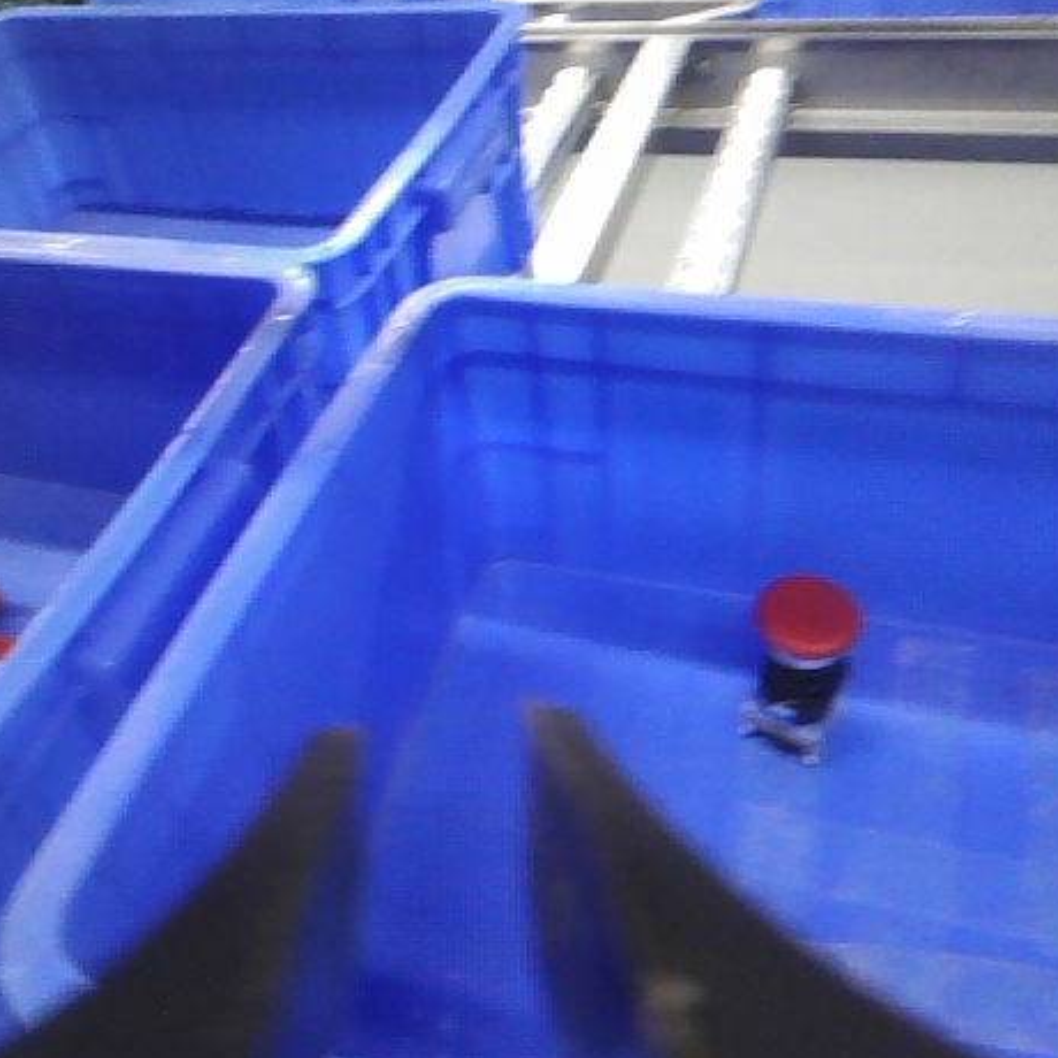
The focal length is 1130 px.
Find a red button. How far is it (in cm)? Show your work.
Pixel: (808, 619)
Endpoints: (757, 617), (861, 617)
Apparent span = 861 - 757 = 104 px
Physical span ≈ 3.7 cm
Depth = focal length × physical span / apparent span = 1130 × 3.7 / 104 = 40.2 cm
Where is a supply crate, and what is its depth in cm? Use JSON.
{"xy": [548, 500], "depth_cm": 53.4}
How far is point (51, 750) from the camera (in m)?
0.362
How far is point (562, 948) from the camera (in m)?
0.105
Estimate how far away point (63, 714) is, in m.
0.364
